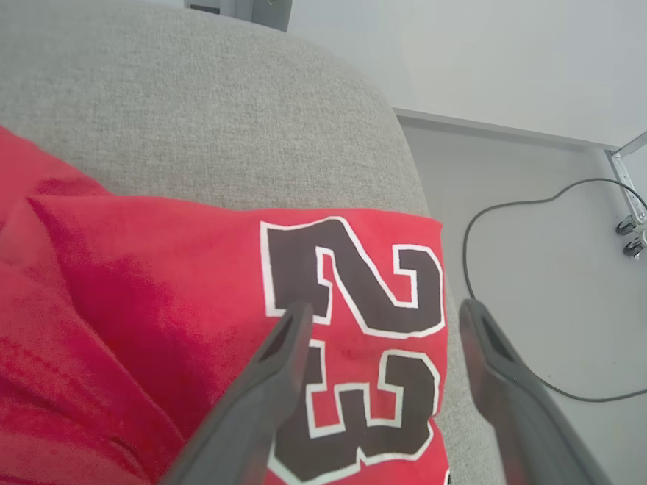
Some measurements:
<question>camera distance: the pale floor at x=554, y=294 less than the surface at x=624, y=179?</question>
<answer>Yes</answer>
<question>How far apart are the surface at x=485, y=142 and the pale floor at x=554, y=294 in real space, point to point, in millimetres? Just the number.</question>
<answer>387</answer>
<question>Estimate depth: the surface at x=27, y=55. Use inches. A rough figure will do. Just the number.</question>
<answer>9</answer>
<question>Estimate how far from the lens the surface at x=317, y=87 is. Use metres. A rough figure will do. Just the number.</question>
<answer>0.29</answer>
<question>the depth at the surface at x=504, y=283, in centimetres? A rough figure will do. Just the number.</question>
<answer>69</answer>
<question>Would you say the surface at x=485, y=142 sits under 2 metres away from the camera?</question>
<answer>Yes</answer>
